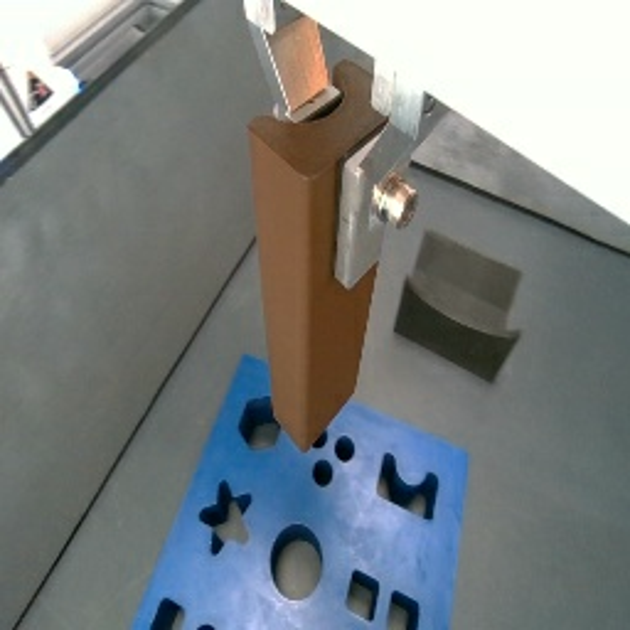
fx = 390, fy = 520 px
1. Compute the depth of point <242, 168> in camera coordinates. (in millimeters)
518 mm
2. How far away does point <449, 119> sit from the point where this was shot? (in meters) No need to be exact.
0.56 m
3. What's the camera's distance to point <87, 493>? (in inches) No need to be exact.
15 in
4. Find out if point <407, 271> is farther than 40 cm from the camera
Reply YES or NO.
YES
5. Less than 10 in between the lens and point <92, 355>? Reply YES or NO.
NO
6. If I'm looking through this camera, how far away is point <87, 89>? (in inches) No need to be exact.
17 in
